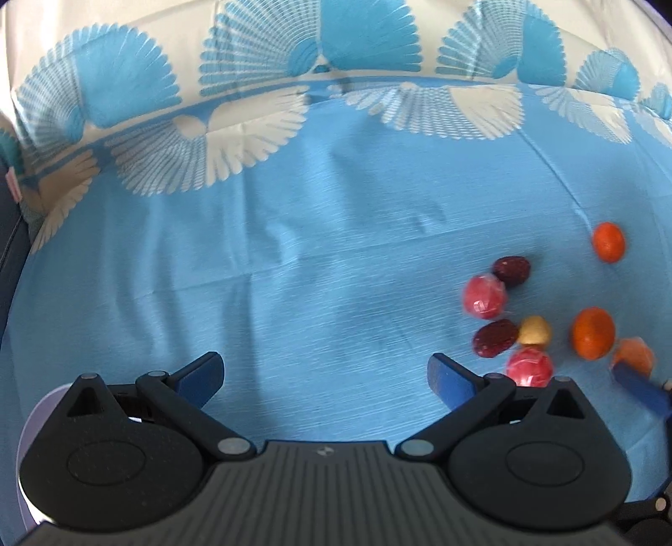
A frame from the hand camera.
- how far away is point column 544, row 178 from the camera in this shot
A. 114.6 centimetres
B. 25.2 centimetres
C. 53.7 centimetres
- B. 25.2 centimetres
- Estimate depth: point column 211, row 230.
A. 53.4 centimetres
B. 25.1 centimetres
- B. 25.1 centimetres
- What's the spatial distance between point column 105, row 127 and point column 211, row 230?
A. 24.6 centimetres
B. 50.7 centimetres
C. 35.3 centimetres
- A. 24.6 centimetres
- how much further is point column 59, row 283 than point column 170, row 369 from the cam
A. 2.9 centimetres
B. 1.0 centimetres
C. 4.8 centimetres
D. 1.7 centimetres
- C. 4.8 centimetres
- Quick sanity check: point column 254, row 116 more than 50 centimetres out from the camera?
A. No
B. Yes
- A. No
